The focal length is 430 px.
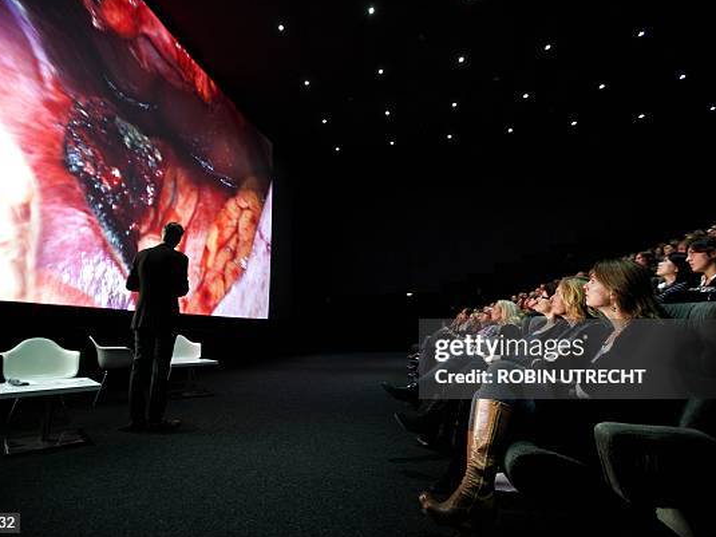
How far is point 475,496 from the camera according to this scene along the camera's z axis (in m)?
1.34

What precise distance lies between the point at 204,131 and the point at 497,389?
557cm

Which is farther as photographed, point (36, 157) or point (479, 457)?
point (36, 157)

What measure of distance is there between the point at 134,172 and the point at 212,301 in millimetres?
2031

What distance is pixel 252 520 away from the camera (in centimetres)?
155

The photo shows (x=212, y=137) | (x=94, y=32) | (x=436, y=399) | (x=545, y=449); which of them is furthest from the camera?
(x=212, y=137)

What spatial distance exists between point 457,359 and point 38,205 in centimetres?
325

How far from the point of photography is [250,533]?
145 cm

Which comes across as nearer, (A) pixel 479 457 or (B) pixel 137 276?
(A) pixel 479 457

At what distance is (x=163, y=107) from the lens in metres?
4.89

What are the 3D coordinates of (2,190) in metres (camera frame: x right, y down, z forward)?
(-2.46, -0.54, 2.91)

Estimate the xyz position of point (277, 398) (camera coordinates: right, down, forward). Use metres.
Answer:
(-0.79, 1.27, 4.20)

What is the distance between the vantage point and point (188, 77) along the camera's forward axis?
5.74 metres

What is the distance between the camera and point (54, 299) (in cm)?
335

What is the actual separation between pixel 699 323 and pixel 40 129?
4.08 metres

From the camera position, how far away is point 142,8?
485 cm

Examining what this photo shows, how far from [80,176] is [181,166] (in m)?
1.56

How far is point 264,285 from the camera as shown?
7812 millimetres

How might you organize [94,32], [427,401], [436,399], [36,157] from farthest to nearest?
[94,32]
[36,157]
[427,401]
[436,399]

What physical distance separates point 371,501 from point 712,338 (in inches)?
51.3

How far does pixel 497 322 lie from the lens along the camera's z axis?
376cm

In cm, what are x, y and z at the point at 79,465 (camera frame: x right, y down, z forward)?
(-139, 98, 212)

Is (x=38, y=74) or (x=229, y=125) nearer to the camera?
(x=38, y=74)
